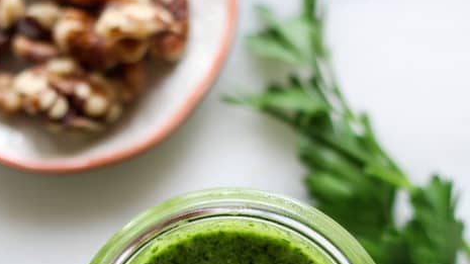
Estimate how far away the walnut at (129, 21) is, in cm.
46.9
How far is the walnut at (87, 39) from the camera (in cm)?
47.5
